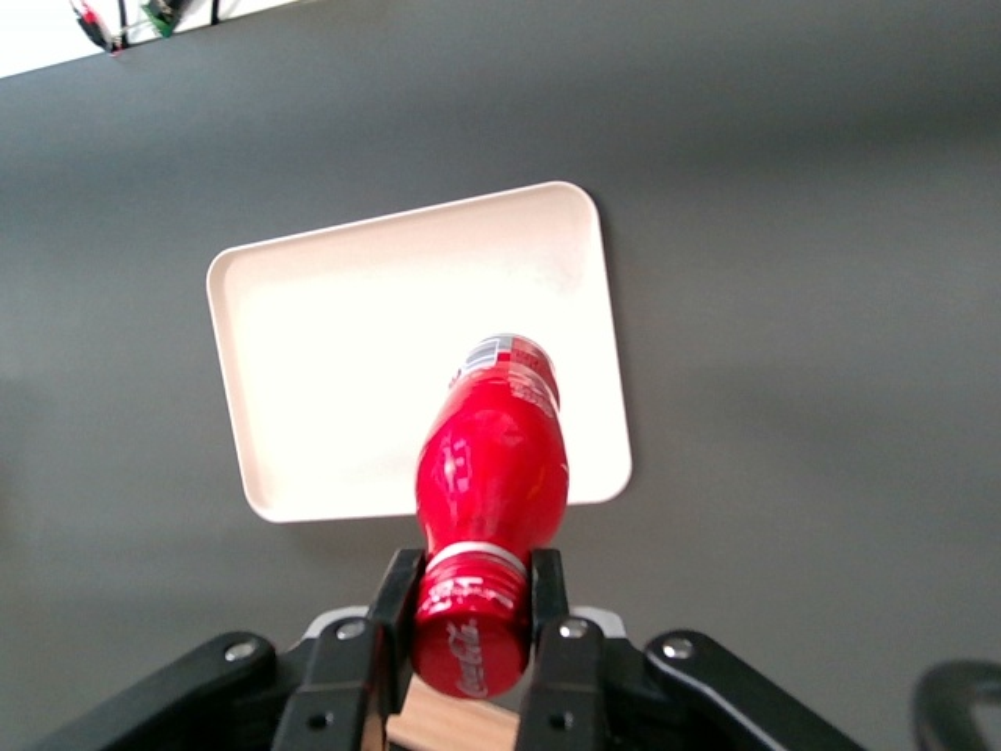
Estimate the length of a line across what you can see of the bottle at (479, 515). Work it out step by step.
Actual size ≈ 4.0 cm
Endpoints: (418, 514), (561, 518)
Size in the image = √((561 - 418)² + (518 - 514)²) = 143 px
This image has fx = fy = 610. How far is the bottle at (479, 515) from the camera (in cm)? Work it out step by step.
Depth = focal length × actual size / size in the image = 610 × 4.0 / 143 = 17.1 cm
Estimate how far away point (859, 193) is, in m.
0.427
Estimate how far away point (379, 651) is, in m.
0.111
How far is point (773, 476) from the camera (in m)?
0.461
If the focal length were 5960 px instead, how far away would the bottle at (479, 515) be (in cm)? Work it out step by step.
Depth = focal length × actual size / size in the image = 5960 × 4.0 / 143 = 166.7 cm
